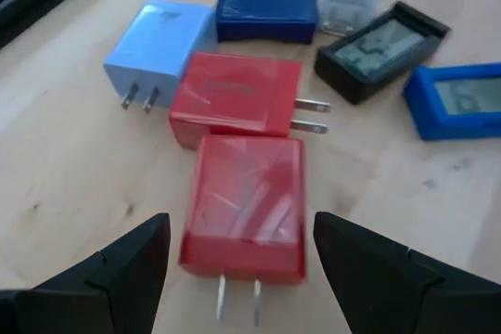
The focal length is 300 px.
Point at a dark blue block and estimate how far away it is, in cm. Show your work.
Location: (279, 19)
Edges: (217, 21), (317, 21)
Span in pixels = 317 − 217 = 100 px
Actual span ≈ 5.9 cm
Depth = focal length × actual span / span in pixels = 300 × 5.9 / 100 = 17.7 cm
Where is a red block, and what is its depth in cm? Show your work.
Location: (244, 231)
Edges: (242, 278), (247, 137)
Span in pixels = √((247 − 242)² + (278 − 137)²) = 141 px
Actual span ≈ 5.6 cm
Depth = focal length × actual span / span in pixels = 300 × 5.6 / 141 = 11.9 cm
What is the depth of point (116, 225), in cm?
14.5
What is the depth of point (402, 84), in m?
0.164
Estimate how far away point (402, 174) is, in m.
0.141
